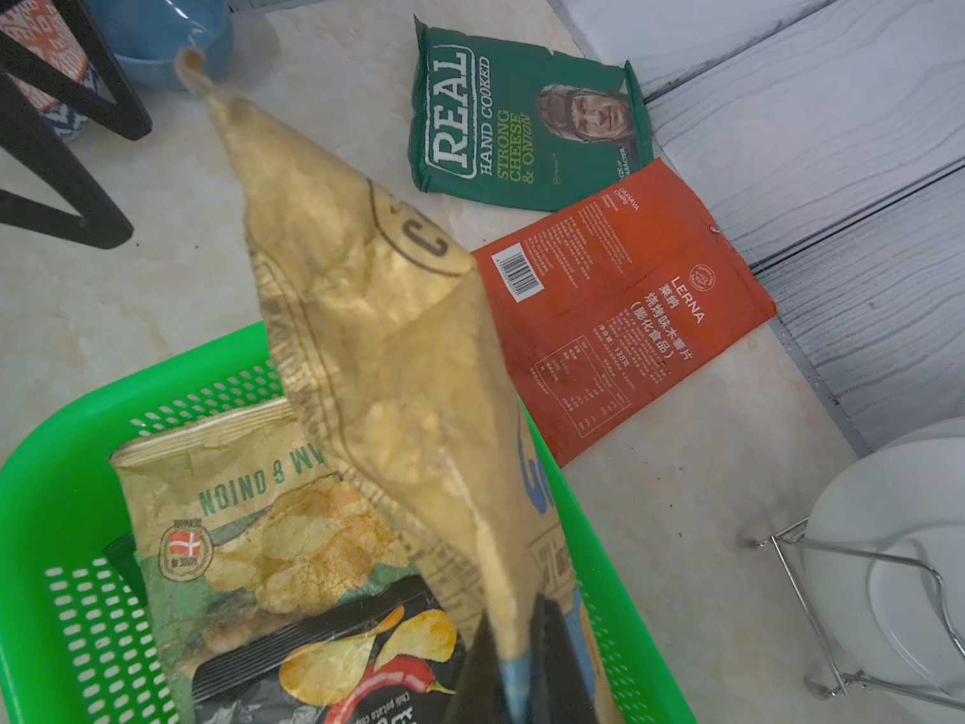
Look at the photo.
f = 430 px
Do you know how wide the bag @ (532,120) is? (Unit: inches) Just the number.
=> 9.9
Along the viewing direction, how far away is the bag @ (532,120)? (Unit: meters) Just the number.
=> 0.442
